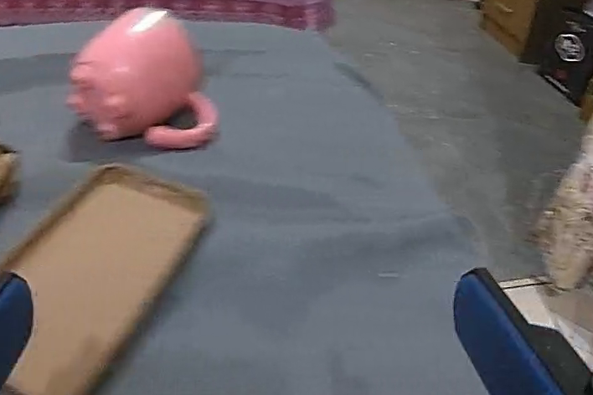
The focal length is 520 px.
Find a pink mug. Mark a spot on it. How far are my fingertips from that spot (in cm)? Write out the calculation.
Where the fingertips would meet: pixel (244, 264), depth ≈ 12.9 cm
Pink mug: pixel (138, 69), depth ≈ 32.5 cm
Ahead = object depth - fingertip depth = 32.5 - 12.9 = 19.6 cm
Right of the fingertips ≈ -6.6 cm
Down from the fingertips ≈ -7.0 cm
Total distance = sqrt(ahead^2 + right^2 + down^2) = sqrt(19.6^2 + (-6.6)^2 + (-7.0)^2) = 21.8 cm
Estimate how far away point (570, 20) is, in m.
1.664
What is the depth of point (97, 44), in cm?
33.0
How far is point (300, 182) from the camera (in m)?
0.316
